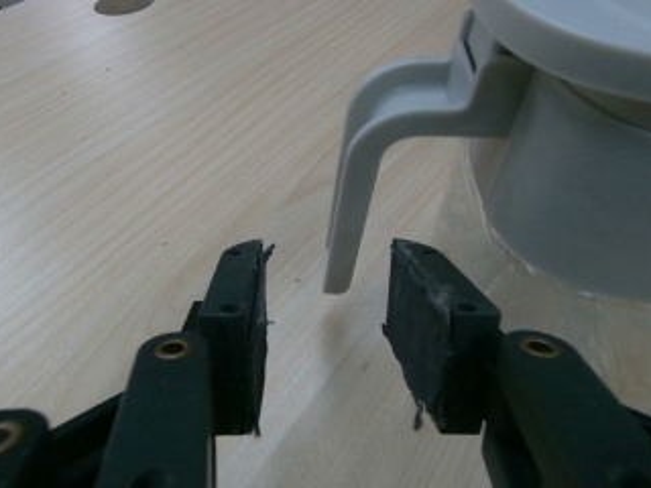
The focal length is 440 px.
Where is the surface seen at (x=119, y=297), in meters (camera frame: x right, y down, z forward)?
(-0.081, 0.021, 0.167)

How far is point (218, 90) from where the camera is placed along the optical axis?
0.261 metres

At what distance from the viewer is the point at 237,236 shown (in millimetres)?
188

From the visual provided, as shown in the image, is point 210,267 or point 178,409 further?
point 210,267

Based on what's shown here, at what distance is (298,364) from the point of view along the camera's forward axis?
0.152 metres

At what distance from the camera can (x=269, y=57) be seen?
285 millimetres

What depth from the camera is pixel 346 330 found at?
16.1 cm

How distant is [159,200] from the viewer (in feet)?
0.661

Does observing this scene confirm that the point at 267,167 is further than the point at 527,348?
Yes

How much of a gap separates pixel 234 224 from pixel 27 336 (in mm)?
91

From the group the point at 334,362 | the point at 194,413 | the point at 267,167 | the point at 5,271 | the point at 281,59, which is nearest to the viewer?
the point at 194,413

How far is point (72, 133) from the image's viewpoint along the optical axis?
235 mm

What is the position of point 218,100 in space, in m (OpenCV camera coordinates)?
(-0.063, -0.084, 0.253)

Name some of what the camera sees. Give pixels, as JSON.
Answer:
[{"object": "lid", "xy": [617, 41]}]

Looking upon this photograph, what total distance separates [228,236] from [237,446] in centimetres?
8.6

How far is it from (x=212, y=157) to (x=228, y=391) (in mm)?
166

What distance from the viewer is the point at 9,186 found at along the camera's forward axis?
8.14 inches

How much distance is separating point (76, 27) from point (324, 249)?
0.938 ft
